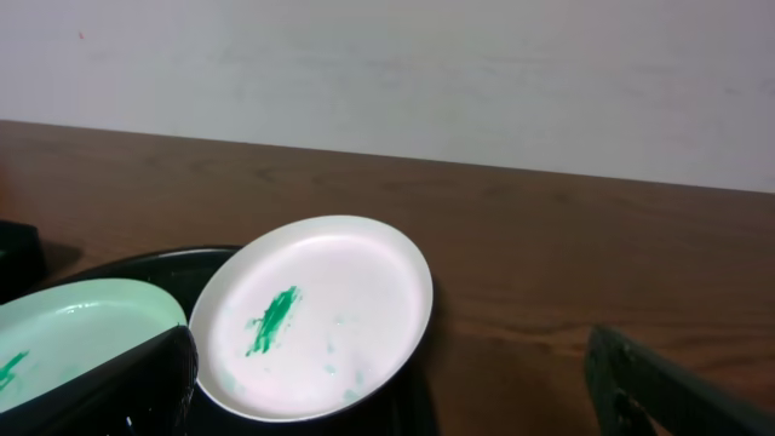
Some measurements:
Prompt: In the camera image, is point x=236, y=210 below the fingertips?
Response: No.

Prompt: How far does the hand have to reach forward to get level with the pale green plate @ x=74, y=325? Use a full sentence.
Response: Depth-wise, along the approach, the pale green plate @ x=74, y=325 lies in front of the fingers by 17.5 centimeters.

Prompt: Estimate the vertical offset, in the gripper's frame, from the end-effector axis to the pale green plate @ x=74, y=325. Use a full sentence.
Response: The gripper's vertical error to the pale green plate @ x=74, y=325, expressed in its own frame, is 13.9 centimeters down.

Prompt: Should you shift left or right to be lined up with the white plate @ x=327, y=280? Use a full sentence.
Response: The lateral correction needed for the white plate @ x=327, y=280 is to the left.

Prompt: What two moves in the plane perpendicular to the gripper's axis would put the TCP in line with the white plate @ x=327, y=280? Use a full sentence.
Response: To center the white plate @ x=327, y=280 on the tool axis, the gripper moves 4.8 centimeters left and 11.2 centimeters down.

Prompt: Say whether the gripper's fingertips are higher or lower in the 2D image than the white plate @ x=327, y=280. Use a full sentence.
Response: The gripper's fingertips are lower in the 2D image.

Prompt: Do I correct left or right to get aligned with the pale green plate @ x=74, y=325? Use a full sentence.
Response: Relative to my fingers, the pale green plate @ x=74, y=325 is on my left.

